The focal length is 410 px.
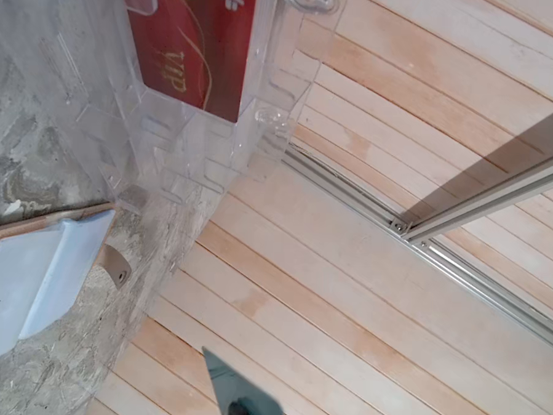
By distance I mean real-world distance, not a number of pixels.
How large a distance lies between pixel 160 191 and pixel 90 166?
0.561 ft

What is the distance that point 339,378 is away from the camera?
2.868 feet

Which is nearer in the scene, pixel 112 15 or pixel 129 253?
pixel 112 15

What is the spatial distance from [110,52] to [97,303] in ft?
0.940

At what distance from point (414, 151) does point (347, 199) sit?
0.709ft

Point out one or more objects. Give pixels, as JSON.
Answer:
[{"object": "teal card", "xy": [253, 411]}]

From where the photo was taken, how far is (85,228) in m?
0.275

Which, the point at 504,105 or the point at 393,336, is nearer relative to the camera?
the point at 504,105

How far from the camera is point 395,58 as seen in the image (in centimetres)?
61.0

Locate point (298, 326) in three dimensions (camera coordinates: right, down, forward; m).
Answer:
(0.042, 0.243, 0.883)

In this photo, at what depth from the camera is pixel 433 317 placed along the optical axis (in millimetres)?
931

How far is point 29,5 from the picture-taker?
0.156m

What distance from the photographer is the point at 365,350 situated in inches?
35.23

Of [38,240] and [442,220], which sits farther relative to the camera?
[442,220]

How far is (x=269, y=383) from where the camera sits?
0.848 meters

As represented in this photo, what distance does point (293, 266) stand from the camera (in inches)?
35.76

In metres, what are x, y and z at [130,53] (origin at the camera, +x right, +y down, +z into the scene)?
(-0.085, -0.081, 0.241)

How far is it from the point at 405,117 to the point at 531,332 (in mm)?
572
